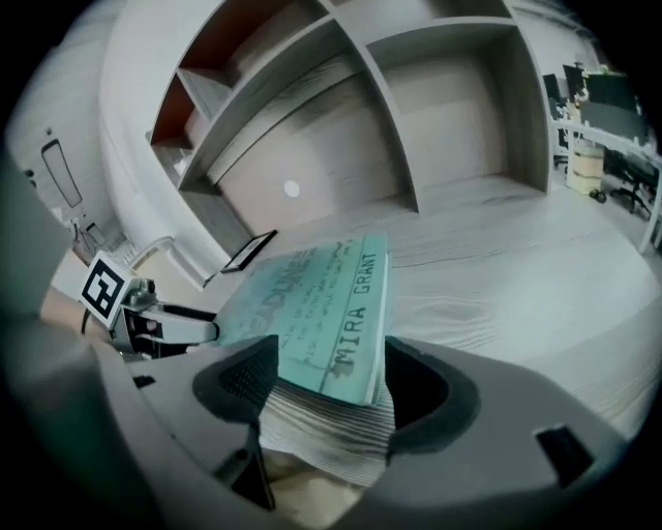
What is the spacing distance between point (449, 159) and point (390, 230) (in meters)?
0.22

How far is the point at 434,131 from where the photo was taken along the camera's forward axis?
8.81 inches

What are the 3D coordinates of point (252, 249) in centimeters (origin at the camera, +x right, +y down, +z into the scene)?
(-25.8, -4.4, 48.1)

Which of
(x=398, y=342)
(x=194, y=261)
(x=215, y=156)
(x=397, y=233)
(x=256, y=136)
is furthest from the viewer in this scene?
(x=194, y=261)

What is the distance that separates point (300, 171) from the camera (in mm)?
377

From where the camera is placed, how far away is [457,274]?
0.455 ft

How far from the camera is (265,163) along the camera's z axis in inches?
14.98

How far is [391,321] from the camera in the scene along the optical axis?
0.457ft

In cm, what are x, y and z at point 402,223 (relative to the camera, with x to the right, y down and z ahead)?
(12.1, -6.8, 24.6)

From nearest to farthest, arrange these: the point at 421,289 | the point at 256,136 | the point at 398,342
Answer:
the point at 398,342
the point at 421,289
the point at 256,136

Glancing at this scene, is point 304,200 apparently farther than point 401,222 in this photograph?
Yes

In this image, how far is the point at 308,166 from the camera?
0.36 meters

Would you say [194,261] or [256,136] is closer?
[256,136]

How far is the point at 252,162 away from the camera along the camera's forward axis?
0.39 meters

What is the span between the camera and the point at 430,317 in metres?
0.12

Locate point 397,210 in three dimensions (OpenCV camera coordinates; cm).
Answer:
(13.0, -10.3, 28.5)

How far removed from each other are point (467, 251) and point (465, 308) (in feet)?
0.26

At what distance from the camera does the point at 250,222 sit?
558 mm

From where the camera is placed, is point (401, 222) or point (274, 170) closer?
point (401, 222)

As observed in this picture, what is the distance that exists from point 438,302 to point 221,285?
528 mm

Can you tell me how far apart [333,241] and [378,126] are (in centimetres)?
26.5

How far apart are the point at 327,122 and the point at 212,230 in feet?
1.65

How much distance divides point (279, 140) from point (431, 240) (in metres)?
0.41
